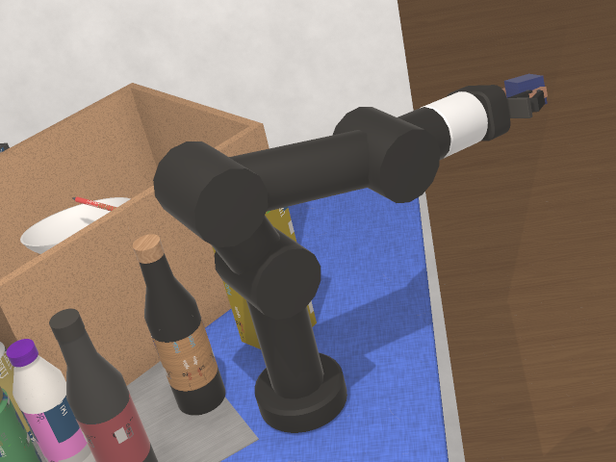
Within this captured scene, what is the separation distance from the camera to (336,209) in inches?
55.06

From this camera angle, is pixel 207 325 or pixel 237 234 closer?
pixel 237 234

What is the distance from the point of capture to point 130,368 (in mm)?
1149

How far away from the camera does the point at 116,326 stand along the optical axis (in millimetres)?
1115

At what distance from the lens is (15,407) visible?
3.492 ft

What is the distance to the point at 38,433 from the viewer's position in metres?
1.00

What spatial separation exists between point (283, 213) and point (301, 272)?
160mm

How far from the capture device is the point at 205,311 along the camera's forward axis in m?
1.21

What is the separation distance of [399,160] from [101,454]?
0.43 m

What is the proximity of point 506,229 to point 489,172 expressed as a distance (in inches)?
12.90

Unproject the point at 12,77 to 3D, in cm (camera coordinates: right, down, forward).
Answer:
(-47.4, -24.6, 147.7)

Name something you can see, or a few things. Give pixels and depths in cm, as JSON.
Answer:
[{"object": "bottle", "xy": [178, 333], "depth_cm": 101.6}]

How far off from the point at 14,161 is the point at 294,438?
0.57 metres

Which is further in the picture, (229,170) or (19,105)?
(19,105)

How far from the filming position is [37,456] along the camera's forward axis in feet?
3.43

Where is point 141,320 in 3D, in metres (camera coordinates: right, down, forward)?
(-0.207, 0.110, 1.138)

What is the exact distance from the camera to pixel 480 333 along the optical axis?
234.4 cm

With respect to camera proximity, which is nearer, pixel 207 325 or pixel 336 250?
pixel 207 325
